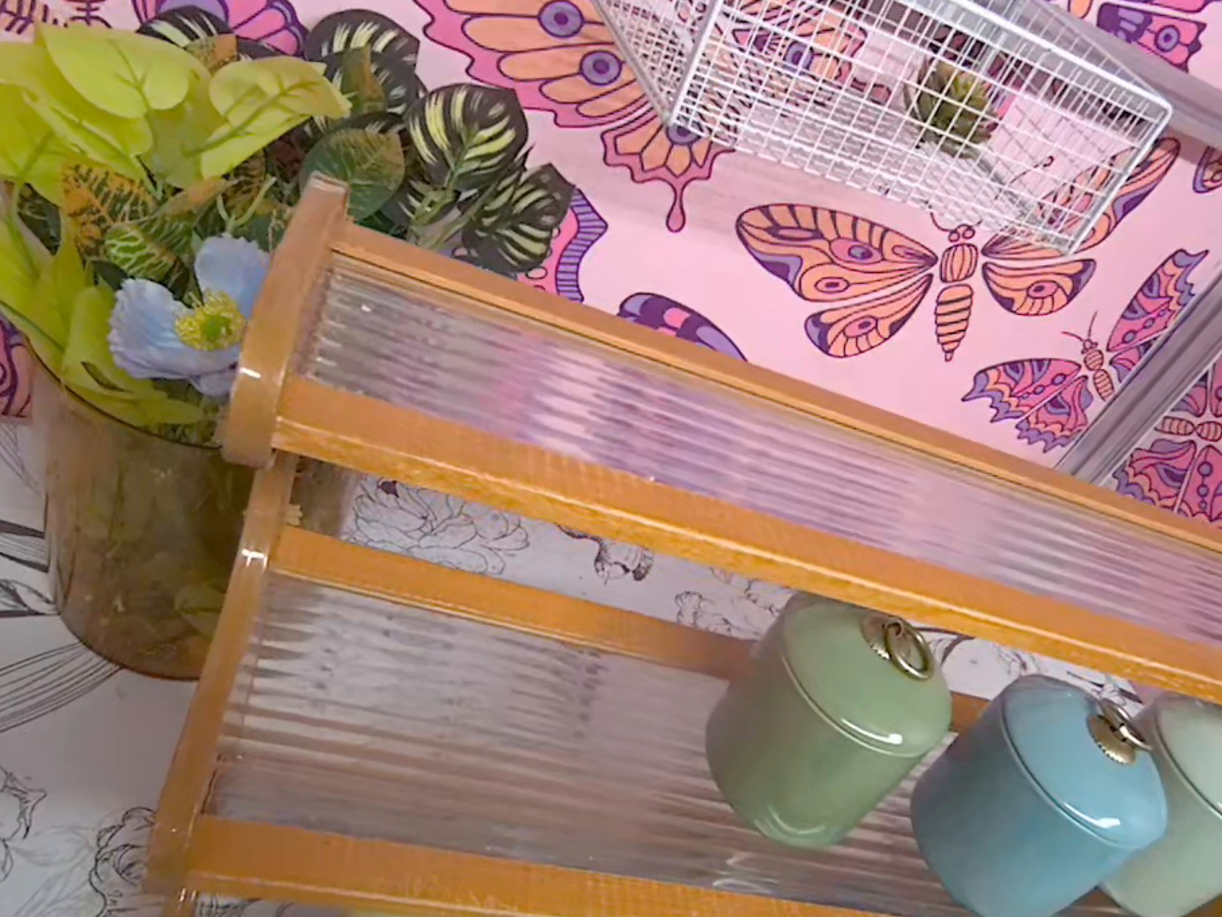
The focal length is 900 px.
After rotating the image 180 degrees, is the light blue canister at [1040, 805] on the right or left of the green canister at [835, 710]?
left
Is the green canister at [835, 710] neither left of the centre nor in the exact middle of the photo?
yes
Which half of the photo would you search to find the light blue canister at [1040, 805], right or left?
right
